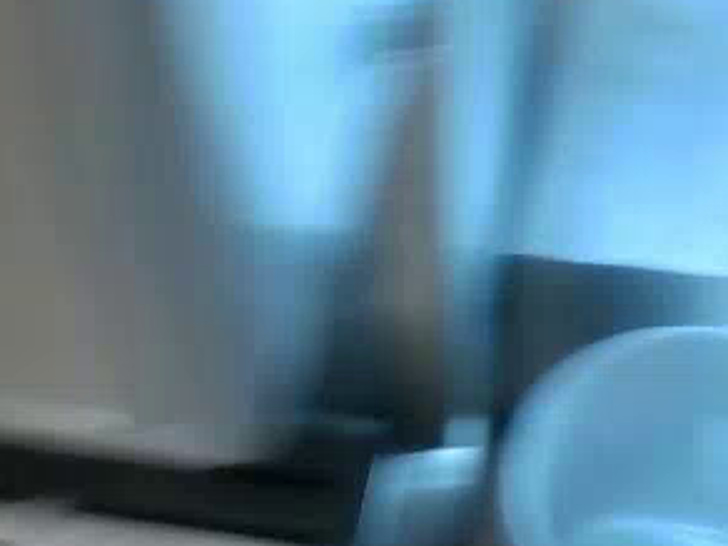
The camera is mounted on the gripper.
Find the depth of the mug @ (704, 494).
Answer:
38.0 cm
What's the distance to the spot at pixel (592, 113) from the camera position?
Answer:
41.7 cm
At what distance from the camera does the spot at pixel (564, 220) appear?
Answer:
39.4 cm
